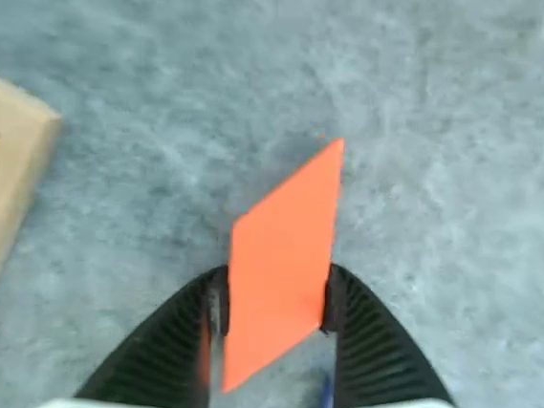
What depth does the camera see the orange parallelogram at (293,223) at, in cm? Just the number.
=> 10
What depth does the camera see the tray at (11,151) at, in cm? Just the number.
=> 10
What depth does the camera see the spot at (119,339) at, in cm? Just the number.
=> 13
